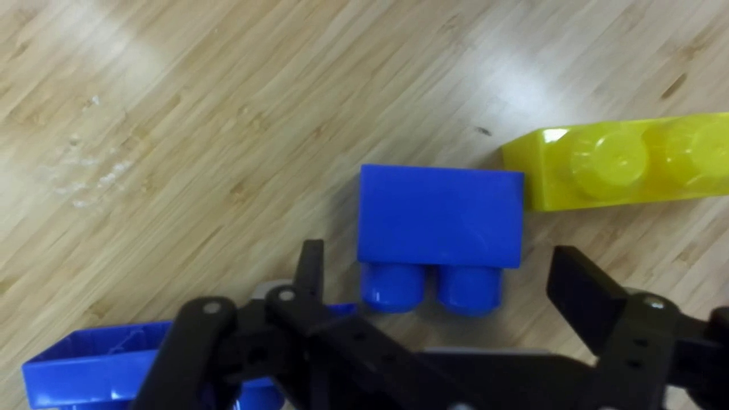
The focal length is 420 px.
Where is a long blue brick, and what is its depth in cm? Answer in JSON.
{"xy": [91, 364], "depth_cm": 14.9}
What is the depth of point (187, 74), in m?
0.19
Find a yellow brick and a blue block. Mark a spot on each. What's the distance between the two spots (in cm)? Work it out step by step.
Yellow brick: pixel (621, 163), depth ~ 13.7 cm
Blue block: pixel (439, 216), depth ~ 16.0 cm
Offset across the image ~ 5.8 cm
Depth offset = 16.0 - 13.7 = 2.3 cm
Total distance = sqrt(offset across the image**2 + depth offset**2) = sqrt(5.8**2 + 2.3**2) = 6.2 cm
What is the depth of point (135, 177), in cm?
18.6
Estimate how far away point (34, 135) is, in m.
0.18
